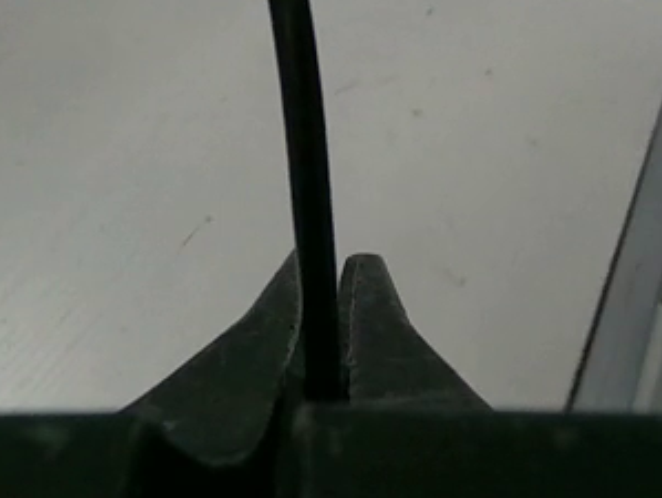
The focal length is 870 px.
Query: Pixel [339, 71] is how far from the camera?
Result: ~42.4 cm
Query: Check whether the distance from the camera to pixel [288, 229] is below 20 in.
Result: yes
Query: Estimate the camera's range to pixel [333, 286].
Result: ~12.1 cm
